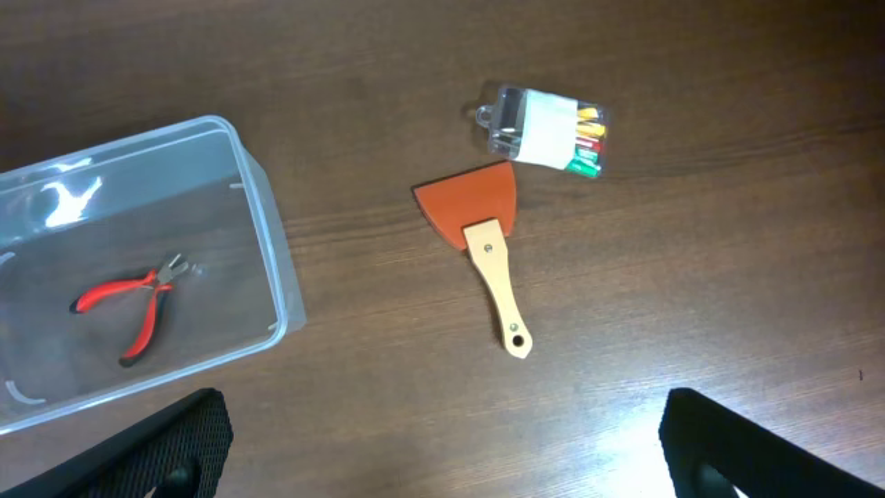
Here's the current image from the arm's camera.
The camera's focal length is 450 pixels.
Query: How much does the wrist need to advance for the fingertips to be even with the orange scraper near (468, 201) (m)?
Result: About 0.342 m
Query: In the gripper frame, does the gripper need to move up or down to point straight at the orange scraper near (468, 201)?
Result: Down
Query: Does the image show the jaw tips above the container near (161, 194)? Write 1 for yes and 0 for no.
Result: 0
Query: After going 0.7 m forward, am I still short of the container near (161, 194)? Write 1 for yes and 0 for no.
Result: 0
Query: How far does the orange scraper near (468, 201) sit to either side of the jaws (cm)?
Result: 2.6 cm to the right
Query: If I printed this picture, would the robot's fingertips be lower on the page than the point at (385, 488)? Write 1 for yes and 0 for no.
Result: 0
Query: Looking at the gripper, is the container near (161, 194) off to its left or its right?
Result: Left
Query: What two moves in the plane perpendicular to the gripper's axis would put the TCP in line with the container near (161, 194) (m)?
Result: 0.270 m to the left / 0.061 m down
